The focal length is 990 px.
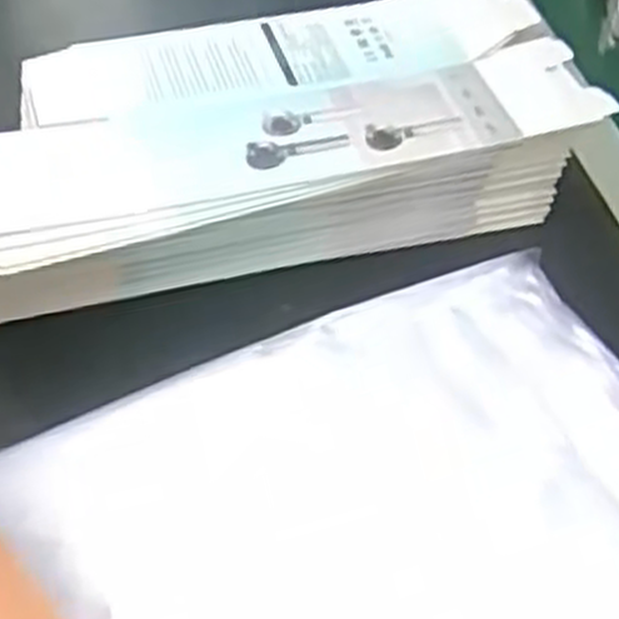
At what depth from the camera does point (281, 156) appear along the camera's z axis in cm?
40.3

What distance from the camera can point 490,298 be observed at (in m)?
0.404

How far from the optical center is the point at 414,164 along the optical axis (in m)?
0.404

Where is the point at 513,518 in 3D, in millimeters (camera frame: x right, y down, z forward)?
(68, 70, 326)

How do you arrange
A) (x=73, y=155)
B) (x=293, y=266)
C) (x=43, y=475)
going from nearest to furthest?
(x=43, y=475)
(x=73, y=155)
(x=293, y=266)

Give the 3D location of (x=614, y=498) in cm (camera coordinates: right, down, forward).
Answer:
(10.4, 6.4, 33.0)

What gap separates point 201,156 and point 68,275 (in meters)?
0.070

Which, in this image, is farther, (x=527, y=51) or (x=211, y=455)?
(x=527, y=51)

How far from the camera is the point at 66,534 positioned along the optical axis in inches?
12.78

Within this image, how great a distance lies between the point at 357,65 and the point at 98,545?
23.7cm

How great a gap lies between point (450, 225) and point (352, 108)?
67 millimetres

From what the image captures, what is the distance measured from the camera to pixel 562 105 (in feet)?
1.375

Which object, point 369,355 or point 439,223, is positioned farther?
point 439,223

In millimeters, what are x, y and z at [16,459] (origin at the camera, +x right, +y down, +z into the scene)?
(-101, 52, 348)

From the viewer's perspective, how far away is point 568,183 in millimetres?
441

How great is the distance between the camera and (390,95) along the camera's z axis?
427mm

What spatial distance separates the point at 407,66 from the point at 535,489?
0.202 meters

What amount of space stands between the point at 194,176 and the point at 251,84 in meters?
0.068

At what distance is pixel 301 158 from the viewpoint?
1.323ft

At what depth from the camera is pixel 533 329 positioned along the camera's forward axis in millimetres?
388

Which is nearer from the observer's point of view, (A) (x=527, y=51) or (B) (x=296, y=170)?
(B) (x=296, y=170)

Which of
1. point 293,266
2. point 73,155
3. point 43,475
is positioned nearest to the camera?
point 43,475

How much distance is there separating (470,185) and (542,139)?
3.5 cm
